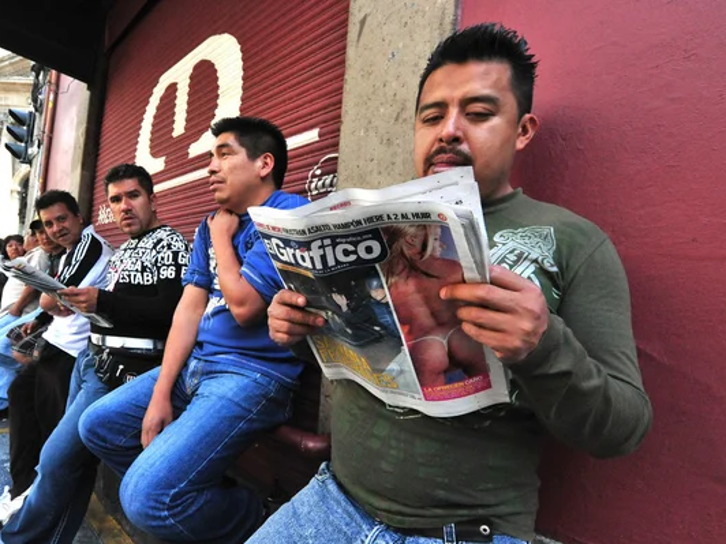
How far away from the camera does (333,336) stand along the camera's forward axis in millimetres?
1059

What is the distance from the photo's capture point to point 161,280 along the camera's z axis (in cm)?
228

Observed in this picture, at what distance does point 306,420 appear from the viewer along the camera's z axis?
2233 millimetres

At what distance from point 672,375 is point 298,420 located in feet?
5.39

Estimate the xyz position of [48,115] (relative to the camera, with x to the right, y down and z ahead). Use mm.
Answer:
(-5009, -2498, 7459)

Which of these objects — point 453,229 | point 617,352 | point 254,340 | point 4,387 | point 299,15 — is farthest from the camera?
point 4,387

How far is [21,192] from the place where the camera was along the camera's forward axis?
19.3 meters

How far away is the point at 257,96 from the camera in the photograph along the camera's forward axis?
3.13 metres

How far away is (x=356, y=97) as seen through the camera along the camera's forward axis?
209 cm

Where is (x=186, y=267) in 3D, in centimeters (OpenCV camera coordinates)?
(-88, -2, 232)

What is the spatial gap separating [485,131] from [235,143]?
1.27 meters

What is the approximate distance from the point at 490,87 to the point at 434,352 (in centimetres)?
64

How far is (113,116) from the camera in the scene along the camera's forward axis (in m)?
5.51

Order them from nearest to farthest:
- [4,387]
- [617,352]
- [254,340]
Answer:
[617,352] < [254,340] < [4,387]

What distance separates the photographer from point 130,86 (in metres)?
5.14

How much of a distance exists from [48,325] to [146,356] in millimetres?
1291

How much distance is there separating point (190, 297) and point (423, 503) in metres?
1.38

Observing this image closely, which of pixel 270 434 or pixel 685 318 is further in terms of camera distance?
pixel 270 434

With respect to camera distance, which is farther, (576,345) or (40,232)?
(40,232)

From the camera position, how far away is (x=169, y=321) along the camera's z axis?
2239mm

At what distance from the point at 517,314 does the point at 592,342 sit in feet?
1.01

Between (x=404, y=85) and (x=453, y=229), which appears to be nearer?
(x=453, y=229)

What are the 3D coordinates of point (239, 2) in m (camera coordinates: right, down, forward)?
(-0.90, -1.97, 3.40)
